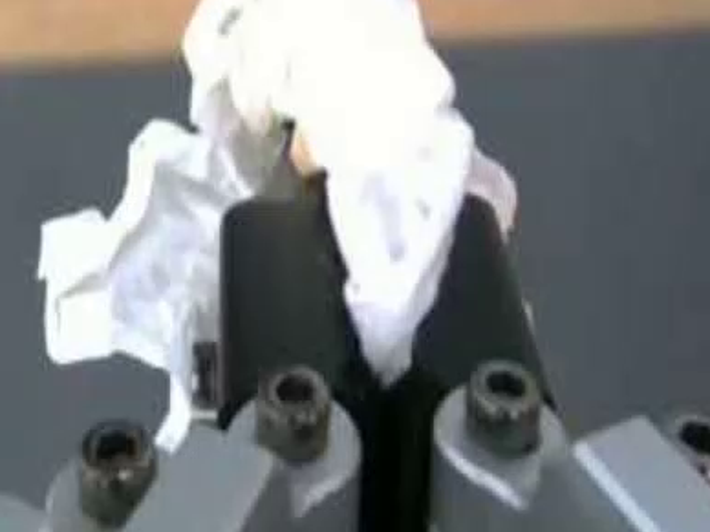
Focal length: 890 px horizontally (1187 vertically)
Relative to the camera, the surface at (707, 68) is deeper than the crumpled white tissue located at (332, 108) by 16 cm.
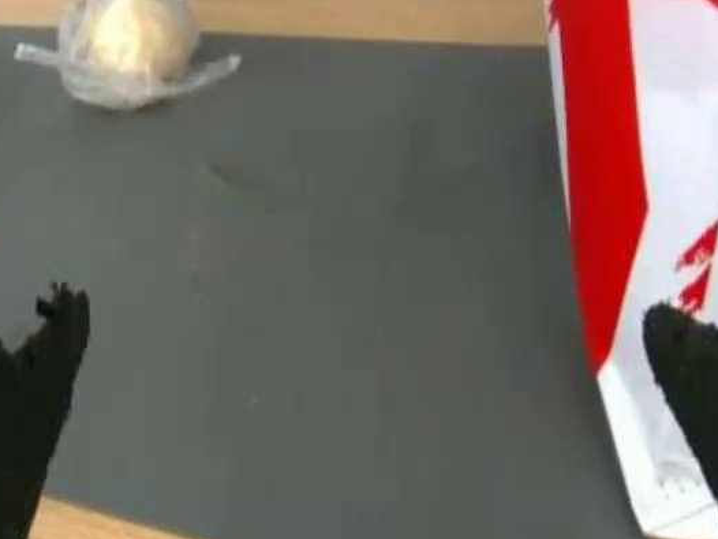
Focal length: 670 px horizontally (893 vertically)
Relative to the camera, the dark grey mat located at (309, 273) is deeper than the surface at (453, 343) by 5 cm.
